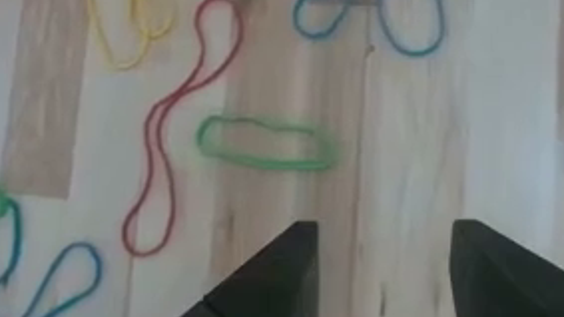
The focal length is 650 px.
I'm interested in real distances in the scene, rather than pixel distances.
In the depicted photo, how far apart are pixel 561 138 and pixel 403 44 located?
0.093m

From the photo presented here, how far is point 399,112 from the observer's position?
33.5cm

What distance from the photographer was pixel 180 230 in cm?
35.7

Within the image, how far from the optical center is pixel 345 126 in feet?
1.118

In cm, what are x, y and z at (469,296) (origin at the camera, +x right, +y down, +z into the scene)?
(2.8, 2.0, 9.5)

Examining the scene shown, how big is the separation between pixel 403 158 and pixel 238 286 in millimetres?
261

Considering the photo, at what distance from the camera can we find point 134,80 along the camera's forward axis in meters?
0.373

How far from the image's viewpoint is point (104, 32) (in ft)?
1.247

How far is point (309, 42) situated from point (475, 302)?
27.1 centimetres

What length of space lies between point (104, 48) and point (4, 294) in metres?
0.150

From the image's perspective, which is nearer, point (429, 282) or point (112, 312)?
point (429, 282)

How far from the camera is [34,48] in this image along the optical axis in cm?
39.0

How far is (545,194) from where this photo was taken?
0.313 metres

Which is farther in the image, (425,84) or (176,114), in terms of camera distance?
(176,114)

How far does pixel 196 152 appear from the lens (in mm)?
360

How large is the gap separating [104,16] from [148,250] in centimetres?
13.7

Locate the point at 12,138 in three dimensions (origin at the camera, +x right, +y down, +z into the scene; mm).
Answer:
(-156, -12, 388)

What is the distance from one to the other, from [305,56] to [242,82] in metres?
0.038

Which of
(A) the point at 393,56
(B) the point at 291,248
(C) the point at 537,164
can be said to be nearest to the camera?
(B) the point at 291,248

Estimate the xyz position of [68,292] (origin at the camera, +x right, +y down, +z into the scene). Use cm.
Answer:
(-11.8, 7.4, 37.0)

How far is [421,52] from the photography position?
33.3cm

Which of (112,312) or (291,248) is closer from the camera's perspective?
(291,248)

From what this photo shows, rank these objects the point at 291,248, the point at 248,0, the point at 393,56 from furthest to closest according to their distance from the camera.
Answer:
the point at 248,0 > the point at 393,56 > the point at 291,248
